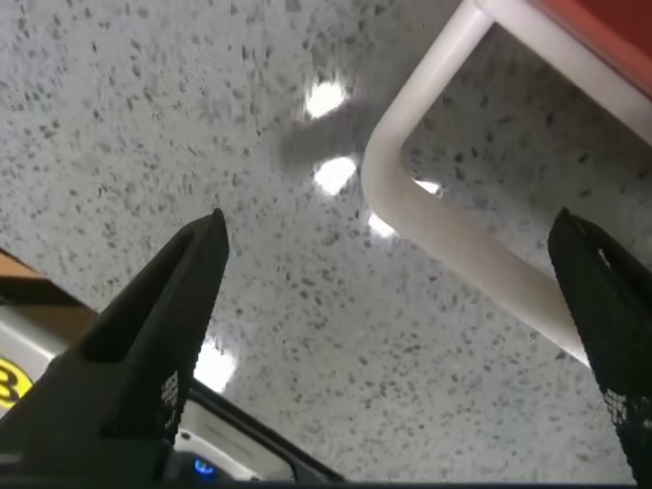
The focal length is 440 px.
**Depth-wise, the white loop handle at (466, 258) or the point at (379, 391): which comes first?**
The white loop handle at (466, 258)

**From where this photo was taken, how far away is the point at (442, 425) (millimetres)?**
Approximately 196 millimetres

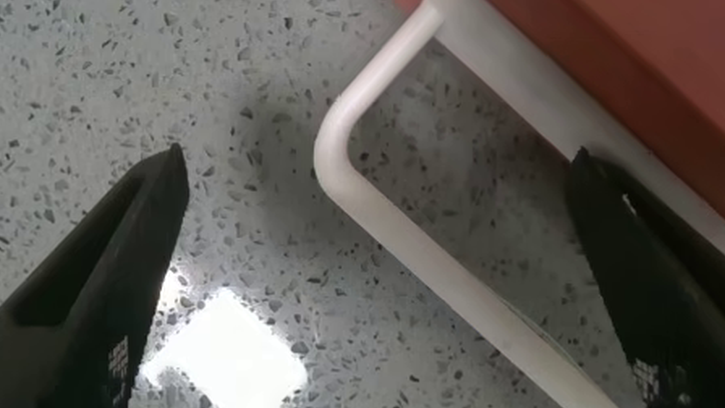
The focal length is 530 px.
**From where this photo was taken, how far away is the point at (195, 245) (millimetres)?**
Approximately 168 millimetres

